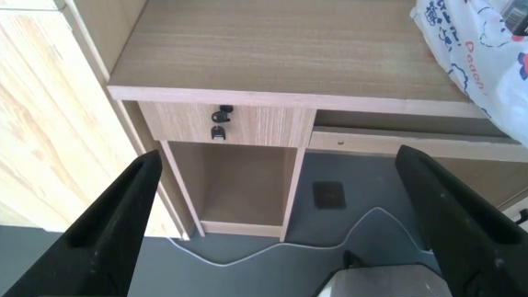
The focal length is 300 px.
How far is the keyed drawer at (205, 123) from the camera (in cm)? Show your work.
Real span ≈ 27.8 cm
Edges: (146, 121), (311, 128)
Span in the image = √((311 - 146)² + (128 - 121)²) = 165 px
Distance = focal length × real span / span in the image = 300 × 27.8 / 165 = 50.5 cm
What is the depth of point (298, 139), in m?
0.53
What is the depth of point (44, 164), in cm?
61.3
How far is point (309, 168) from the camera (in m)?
1.18
